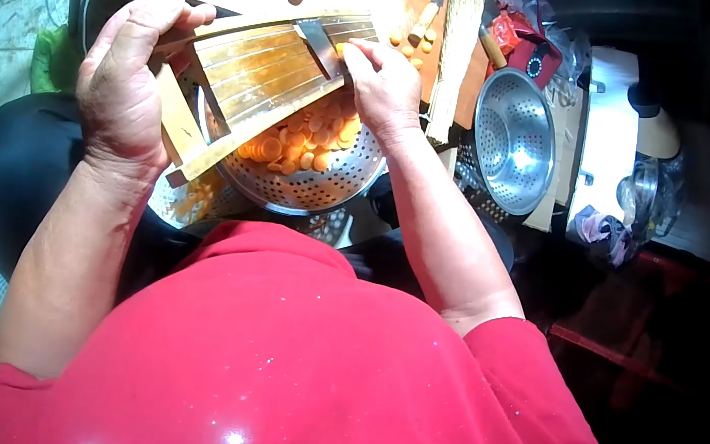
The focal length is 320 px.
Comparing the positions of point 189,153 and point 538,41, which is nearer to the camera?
point 189,153

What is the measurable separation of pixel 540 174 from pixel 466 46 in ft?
1.528

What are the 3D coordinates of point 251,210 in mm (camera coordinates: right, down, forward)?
(-223, -26, 661)

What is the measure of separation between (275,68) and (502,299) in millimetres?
296

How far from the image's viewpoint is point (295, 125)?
1.651 ft

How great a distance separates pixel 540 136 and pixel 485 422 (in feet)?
2.865

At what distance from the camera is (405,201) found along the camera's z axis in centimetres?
32.1

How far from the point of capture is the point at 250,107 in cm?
21.7

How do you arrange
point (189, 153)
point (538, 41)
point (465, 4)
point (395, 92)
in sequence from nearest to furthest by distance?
point (189, 153) → point (395, 92) → point (465, 4) → point (538, 41)

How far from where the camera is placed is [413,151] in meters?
0.306

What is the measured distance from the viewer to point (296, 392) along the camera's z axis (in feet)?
0.453

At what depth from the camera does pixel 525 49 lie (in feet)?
2.139

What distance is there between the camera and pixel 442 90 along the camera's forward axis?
53.4 centimetres

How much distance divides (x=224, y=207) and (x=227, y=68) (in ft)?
1.602

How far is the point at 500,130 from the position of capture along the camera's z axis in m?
0.817

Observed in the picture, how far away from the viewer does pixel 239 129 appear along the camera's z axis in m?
0.208

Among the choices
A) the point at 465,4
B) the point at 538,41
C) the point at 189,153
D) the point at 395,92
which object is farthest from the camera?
the point at 538,41

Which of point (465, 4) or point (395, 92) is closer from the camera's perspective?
point (395, 92)

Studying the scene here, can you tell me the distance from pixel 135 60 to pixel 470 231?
294mm

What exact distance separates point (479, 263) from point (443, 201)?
69 mm

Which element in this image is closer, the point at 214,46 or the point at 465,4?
the point at 214,46

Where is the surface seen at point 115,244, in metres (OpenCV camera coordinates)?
(-0.153, 0.013, 0.161)

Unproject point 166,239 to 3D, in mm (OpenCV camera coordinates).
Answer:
(-185, 16, 273)
